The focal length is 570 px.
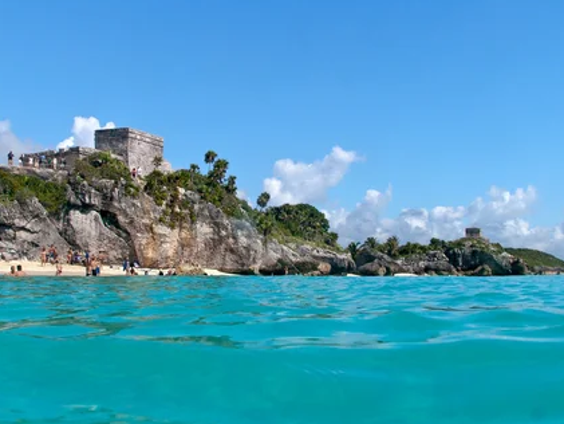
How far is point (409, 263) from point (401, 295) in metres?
62.7

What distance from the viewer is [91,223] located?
46683 millimetres

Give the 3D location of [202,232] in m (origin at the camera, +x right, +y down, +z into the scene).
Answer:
(-7.54, 1.98, 54.30)

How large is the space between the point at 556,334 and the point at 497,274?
7628cm

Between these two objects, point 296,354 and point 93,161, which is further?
point 93,161

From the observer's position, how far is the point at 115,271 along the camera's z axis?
40.7 m

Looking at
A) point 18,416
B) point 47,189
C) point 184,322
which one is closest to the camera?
point 18,416

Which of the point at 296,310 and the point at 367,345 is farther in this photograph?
the point at 296,310

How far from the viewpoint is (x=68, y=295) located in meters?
15.4

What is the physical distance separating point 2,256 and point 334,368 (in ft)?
131

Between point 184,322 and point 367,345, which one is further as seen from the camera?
point 184,322

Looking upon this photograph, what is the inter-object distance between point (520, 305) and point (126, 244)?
40.6m

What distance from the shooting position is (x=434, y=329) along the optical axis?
25.8 feet

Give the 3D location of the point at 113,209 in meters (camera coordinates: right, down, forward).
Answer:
(-14.19, -0.17, 47.70)

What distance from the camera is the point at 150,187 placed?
51.8 meters

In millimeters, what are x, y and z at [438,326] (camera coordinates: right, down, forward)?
(2216, 1623, 8178)

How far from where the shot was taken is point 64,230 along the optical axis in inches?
1801

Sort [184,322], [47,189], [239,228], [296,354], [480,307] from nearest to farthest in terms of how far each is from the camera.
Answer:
[296,354], [184,322], [480,307], [47,189], [239,228]

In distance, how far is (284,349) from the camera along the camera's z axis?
618cm

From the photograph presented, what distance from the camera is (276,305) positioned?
41.9 ft

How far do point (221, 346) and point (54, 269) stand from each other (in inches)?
1326

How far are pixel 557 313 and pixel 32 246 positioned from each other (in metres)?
41.5

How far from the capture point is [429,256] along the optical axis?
3128 inches
